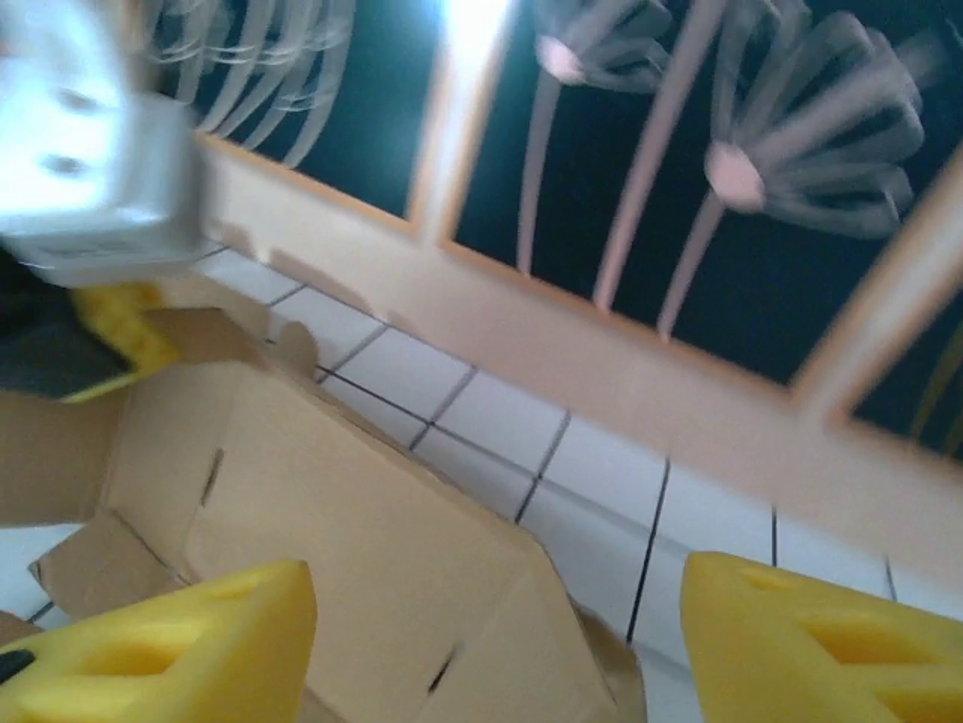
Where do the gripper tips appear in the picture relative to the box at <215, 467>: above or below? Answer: In the picture, the gripper tips are below the box at <215, 467>.
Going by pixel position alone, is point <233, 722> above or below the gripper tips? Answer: Point <233, 722> appears below the gripper tips in the picture.
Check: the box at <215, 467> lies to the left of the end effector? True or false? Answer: true
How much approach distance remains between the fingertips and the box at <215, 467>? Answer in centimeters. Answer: 16.5 centimeters in the pointing direction.
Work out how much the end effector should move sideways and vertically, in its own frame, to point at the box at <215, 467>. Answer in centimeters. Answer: Shift 13.0 centimeters left and 9.8 centimeters down.
